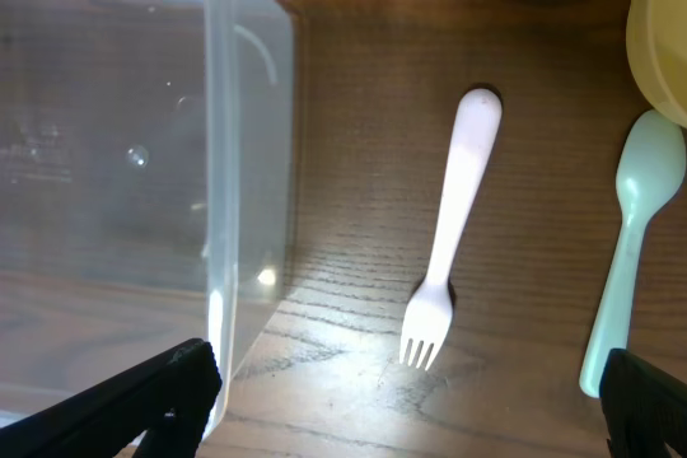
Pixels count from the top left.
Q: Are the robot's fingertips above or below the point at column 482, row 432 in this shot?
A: Above.
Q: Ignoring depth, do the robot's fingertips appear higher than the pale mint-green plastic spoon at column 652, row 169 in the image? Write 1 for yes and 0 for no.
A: 0.
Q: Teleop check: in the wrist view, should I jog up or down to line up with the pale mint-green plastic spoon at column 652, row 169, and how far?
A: 0.013 m up.
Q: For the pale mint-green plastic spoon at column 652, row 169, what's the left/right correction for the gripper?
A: 0.122 m right.
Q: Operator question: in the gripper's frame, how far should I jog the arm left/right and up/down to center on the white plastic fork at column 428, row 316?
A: 0.013 m right; 0.067 m down.
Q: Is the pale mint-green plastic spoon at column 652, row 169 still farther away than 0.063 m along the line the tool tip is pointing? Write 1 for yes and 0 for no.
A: 1
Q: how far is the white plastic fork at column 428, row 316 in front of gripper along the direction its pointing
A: 0.114 m.
